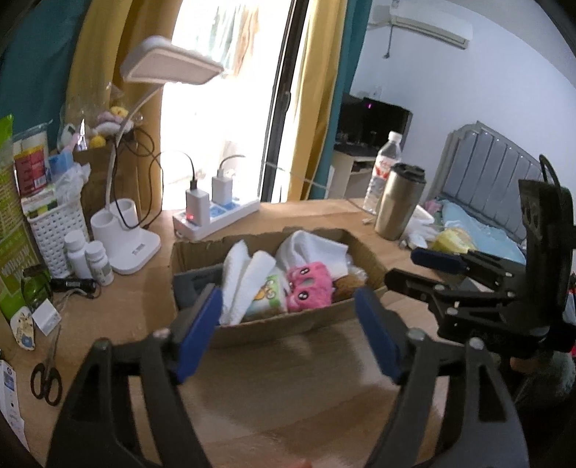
[request] Distance between the spot at [215, 85] and the pink plush toy at pixel [310, 286] please
Options: 277 cm | 162 cm | 472 cm | 807 cm
[reply] 162 cm
[request] Is the gap between the camera and the shallow cardboard box at pixel [288, 326] smaller than 14 cm?
Options: Yes | No
[reply] No
[request] Taking the spot at [435, 355] as the closer one, how much farther is the tissue pack at pixel [267, 299]?
Options: 9 cm | 50 cm | 28 cm | 16 cm
[reply] 16 cm
[request] Tell me the distance from the viewpoint to the spot at [165, 325].
Options: 83 cm | 43 cm | 12 cm | 23 cm
[reply] 23 cm
[request] Identify whichever of the spot at [186, 223] and the pink plush toy at pixel [310, 286] lies farther from the camera.
Options: the pink plush toy at pixel [310, 286] | the spot at [186, 223]
[reply] the spot at [186, 223]
[request] What's the range from the camera to the spot at [391, 299]?
Options: 32 cm | 153 cm | 70 cm | 331 cm
[reply] 32 cm
[request] distance camera the spot at [215, 85]
Options: 59 cm | 129 cm
[reply] 129 cm
[request] Give me the range from the camera to the spot at [370, 229].
Options: 50 cm | 217 cm | 451 cm | 105 cm
[reply] 50 cm
